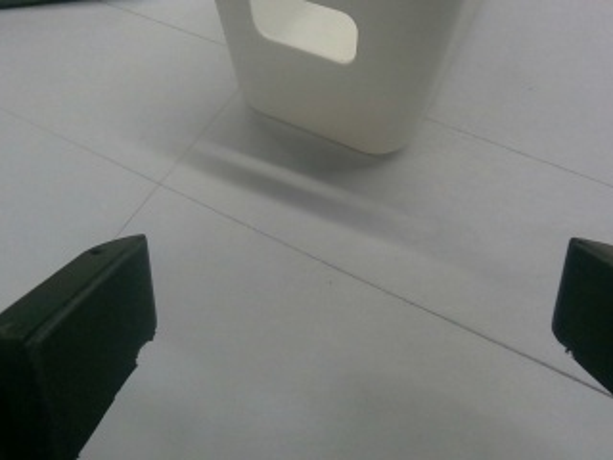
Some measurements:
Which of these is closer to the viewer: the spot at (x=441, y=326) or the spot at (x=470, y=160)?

spot at (x=441, y=326)

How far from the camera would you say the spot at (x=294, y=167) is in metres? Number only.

0.193

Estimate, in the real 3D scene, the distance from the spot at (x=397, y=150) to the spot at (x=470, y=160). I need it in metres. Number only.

0.034

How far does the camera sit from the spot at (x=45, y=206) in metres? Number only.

0.187

